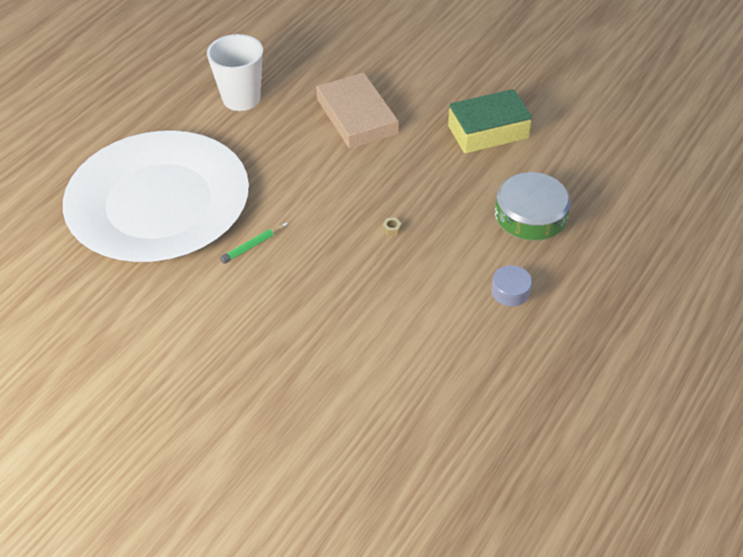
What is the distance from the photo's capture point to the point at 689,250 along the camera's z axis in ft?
3.668

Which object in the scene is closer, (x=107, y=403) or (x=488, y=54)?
(x=107, y=403)

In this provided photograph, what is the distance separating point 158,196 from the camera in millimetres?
1177

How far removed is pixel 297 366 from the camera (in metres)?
1.020

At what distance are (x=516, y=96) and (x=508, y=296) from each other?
31.2 cm

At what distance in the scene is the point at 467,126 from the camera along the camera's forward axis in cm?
120.2

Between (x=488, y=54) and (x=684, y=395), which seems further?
(x=488, y=54)

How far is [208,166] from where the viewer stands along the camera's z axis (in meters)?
1.202

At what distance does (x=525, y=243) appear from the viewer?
112.7cm

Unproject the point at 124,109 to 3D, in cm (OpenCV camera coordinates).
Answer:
(-32.4, -22.3, 128.7)

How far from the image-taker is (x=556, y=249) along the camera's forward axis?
44.13 inches

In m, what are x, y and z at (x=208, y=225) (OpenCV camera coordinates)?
(-0.189, -0.062, 1.136)

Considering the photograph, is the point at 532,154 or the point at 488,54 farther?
the point at 488,54

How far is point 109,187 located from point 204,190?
0.117 meters

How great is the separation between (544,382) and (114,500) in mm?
440

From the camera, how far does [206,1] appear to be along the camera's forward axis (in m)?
1.442

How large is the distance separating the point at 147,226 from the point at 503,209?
1.362ft
